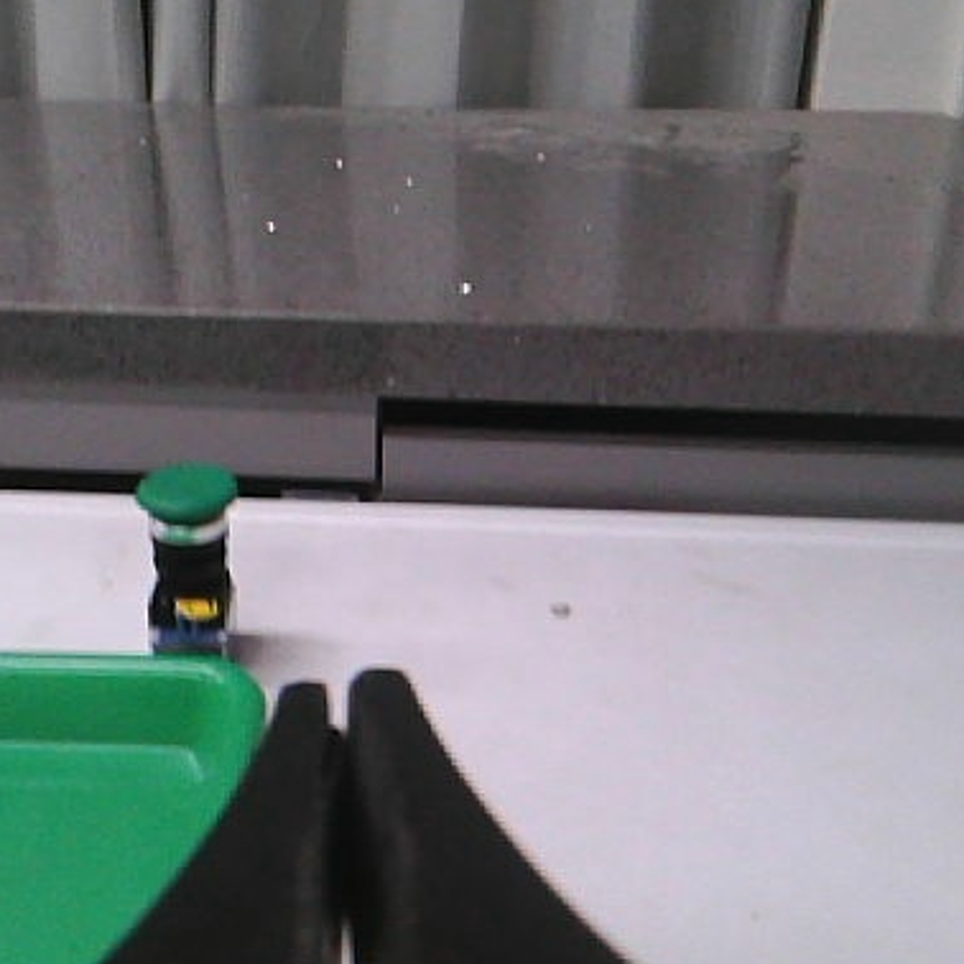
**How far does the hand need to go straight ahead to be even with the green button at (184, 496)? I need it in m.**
0.324 metres

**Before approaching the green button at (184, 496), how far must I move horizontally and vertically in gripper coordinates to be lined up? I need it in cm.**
left by 6.0 centimetres and down by 11.3 centimetres

